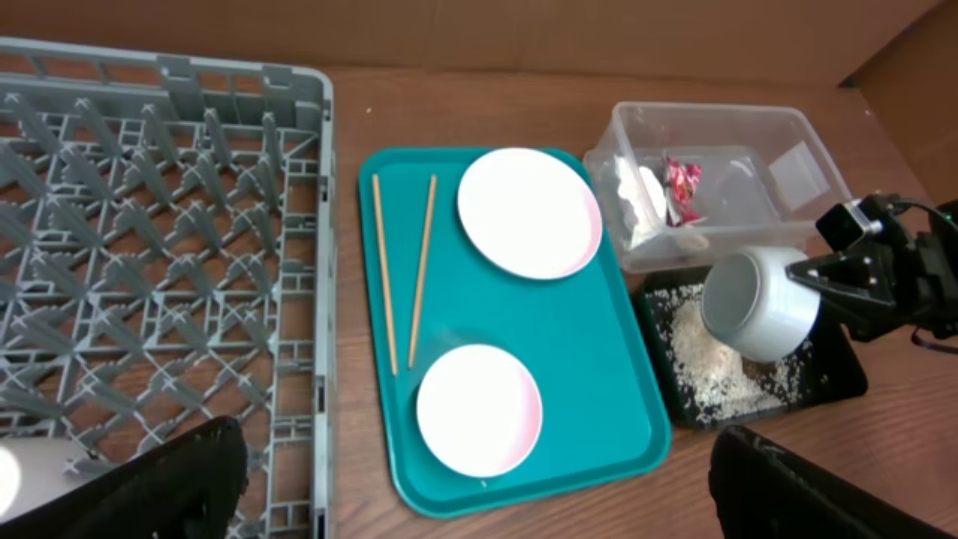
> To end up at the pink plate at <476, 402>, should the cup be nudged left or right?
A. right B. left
B
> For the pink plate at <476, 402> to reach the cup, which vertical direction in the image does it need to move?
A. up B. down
A
